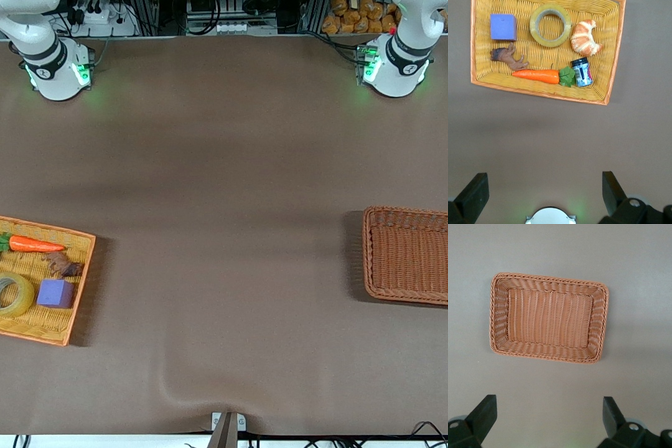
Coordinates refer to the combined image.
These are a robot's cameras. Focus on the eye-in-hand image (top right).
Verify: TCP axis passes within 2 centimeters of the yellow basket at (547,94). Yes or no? no
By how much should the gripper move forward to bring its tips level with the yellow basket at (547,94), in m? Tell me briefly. The approach-axis offset between the TCP and the yellow basket at (547,94) is 0.386 meters.
